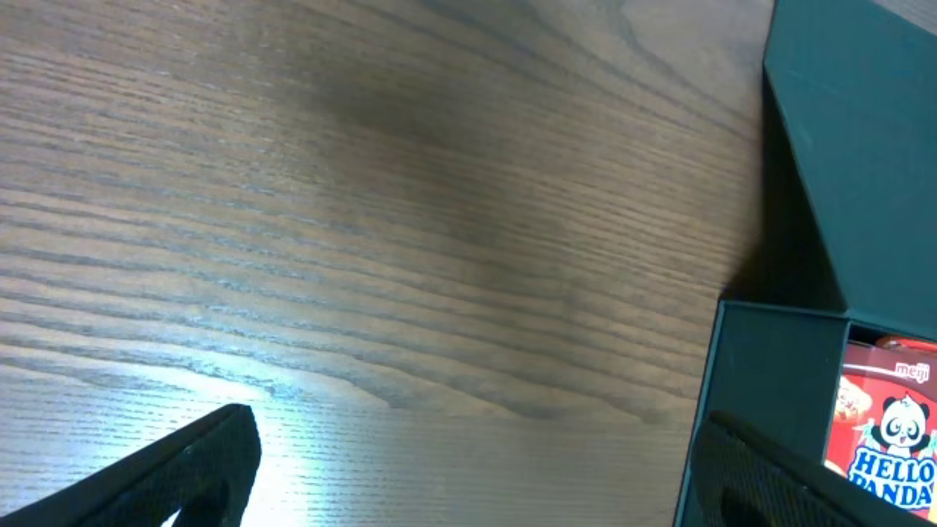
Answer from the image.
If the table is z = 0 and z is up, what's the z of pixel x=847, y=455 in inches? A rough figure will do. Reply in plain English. Its height is 3 inches.
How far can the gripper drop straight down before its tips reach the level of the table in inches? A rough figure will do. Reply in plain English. The drop is 6 inches.
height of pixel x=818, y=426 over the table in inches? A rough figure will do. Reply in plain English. Its height is 3 inches.
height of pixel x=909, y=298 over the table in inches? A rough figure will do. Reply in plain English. It's 3 inches up.
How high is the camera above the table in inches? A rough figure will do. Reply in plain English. It's 10 inches up.
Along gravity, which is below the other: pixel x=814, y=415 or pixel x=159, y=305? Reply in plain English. It's pixel x=159, y=305.
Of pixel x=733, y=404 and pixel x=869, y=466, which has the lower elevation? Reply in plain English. It's pixel x=733, y=404.
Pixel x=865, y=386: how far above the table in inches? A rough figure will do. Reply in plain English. It's 3 inches up.
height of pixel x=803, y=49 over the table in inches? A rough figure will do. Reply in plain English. It's 0 inches up.
